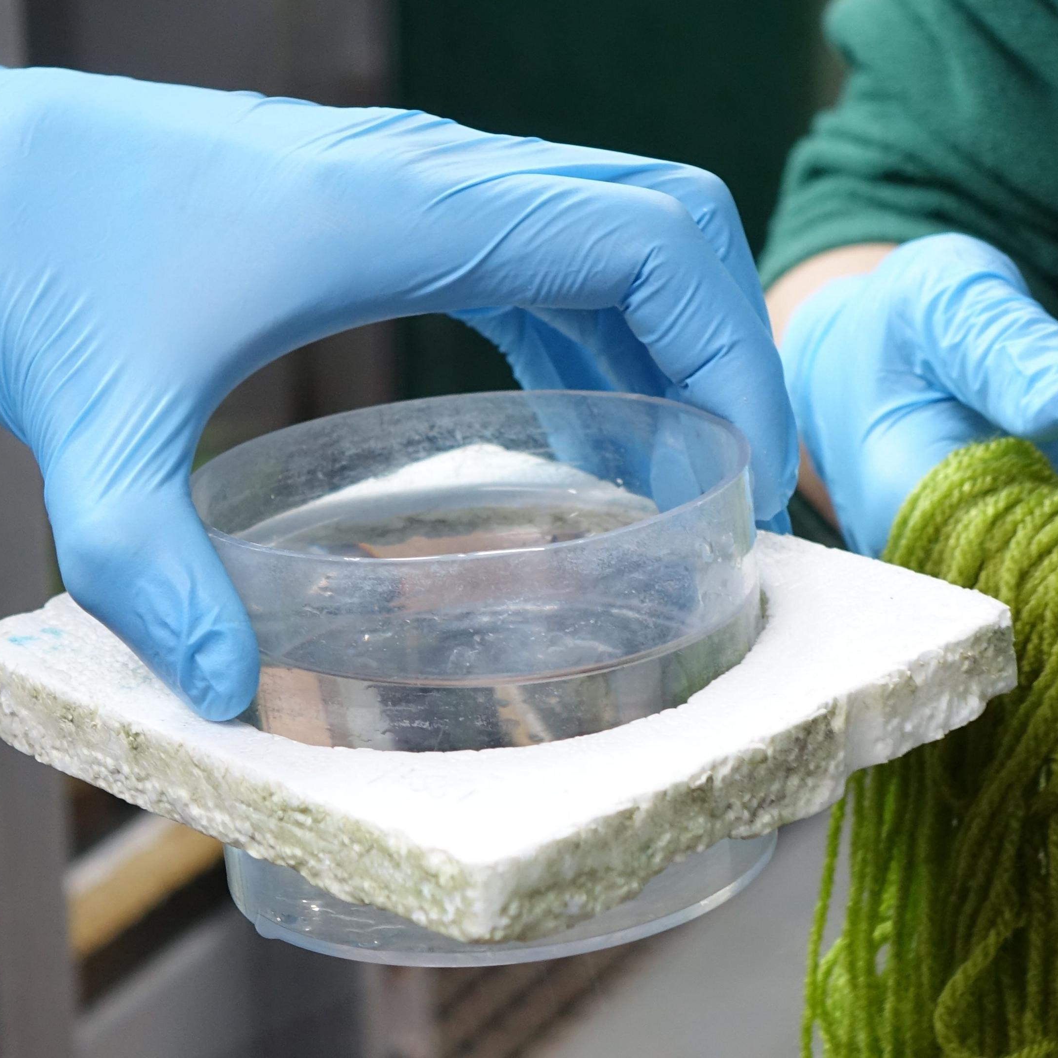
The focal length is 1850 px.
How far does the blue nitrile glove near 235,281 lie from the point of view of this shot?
33.9 cm
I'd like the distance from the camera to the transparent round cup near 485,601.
30.6 cm
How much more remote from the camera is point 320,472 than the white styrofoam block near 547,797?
9.3 cm
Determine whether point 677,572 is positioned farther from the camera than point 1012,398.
No
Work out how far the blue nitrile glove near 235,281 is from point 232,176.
2.3 cm
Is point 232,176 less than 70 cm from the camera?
Yes
